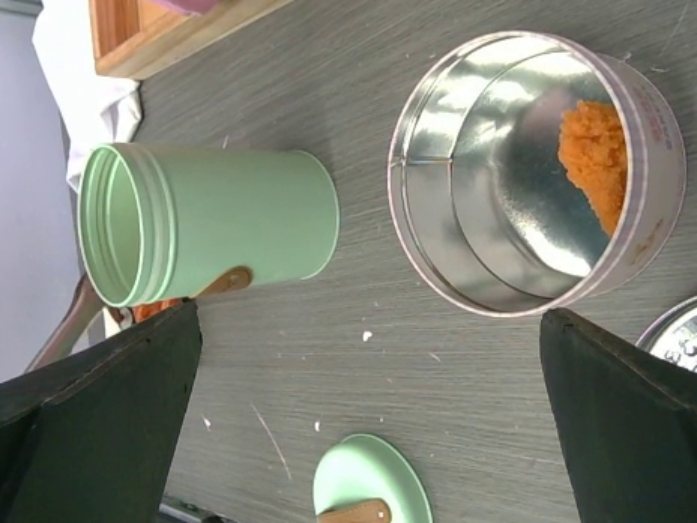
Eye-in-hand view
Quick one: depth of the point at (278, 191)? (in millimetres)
420 mm.
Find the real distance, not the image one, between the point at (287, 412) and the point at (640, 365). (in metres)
0.459 m.
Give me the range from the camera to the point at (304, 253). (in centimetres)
44.5 cm.
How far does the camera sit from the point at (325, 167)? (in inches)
18.1 in.
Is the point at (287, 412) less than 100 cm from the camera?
Yes.
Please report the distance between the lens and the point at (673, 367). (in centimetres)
9.8 cm.
